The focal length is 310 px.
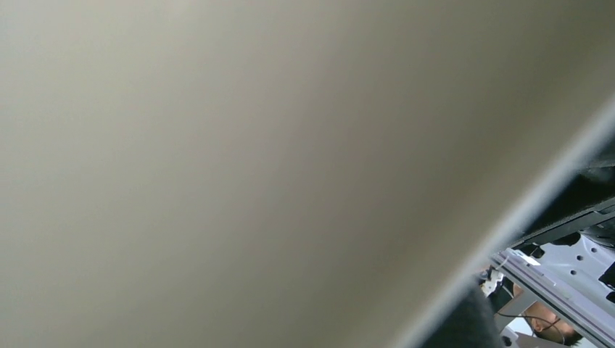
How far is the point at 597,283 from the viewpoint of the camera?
35.8 centimetres

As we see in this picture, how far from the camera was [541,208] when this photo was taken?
148 mm

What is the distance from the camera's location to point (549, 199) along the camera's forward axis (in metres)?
0.146

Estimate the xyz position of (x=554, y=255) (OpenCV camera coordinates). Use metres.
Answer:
(0.295, 0.094, 0.376)

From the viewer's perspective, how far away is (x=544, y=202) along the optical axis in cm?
14.8

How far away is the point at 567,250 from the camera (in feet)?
1.214

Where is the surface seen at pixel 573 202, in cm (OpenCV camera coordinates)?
(11.7, 1.1, 13.9)

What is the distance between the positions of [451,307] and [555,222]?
150 mm

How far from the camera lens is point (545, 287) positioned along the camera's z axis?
0.674m

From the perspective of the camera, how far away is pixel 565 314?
0.648 metres

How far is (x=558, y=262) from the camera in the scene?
37.4 cm

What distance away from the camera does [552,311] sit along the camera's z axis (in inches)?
26.07

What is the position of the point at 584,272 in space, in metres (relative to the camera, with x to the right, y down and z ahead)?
(0.319, 0.111, 0.363)

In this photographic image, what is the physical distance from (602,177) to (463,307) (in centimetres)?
14.5
